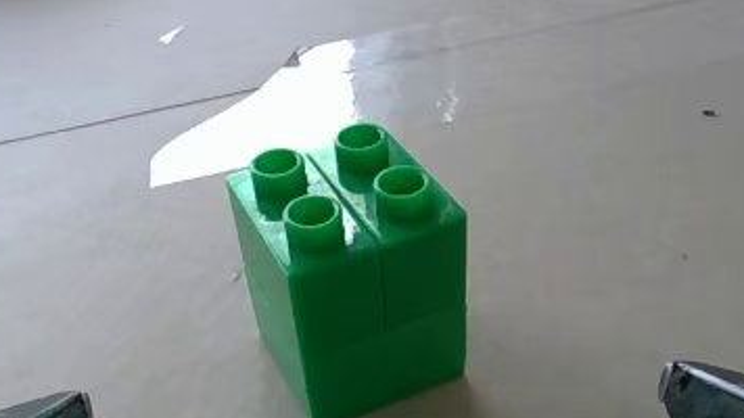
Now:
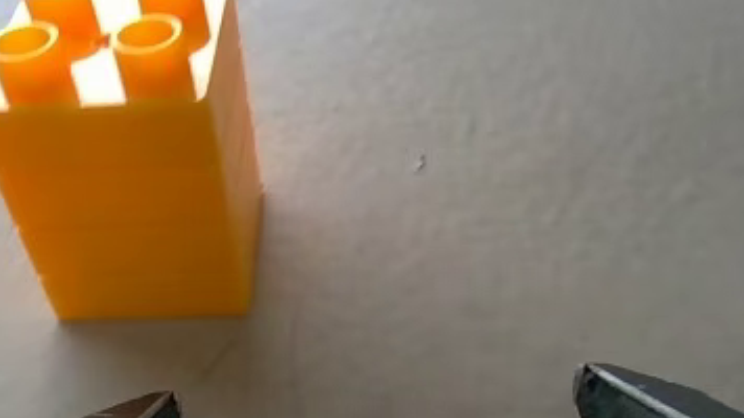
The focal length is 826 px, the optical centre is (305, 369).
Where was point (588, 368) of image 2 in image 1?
on the gripper
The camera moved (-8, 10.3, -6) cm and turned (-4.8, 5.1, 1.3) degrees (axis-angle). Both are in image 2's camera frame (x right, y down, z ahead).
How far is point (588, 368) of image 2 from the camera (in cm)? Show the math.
Match in image 1: it moves with the camera, so can't triangulate
Depth by eye ≈ 9.9 cm
